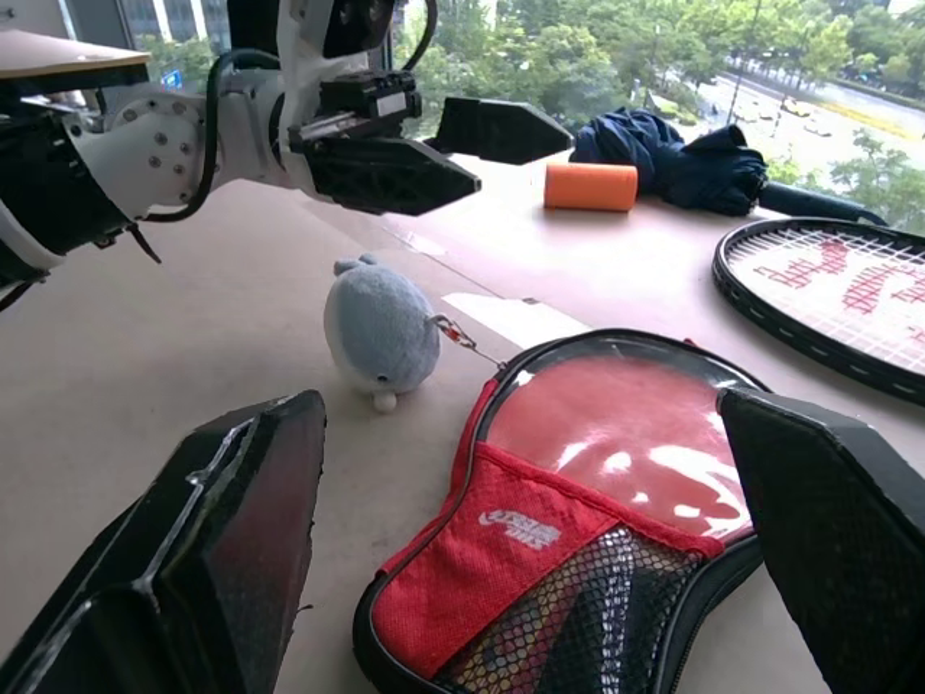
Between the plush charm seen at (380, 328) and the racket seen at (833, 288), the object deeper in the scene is the racket.
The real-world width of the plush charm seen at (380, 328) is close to 7.4 centimetres.
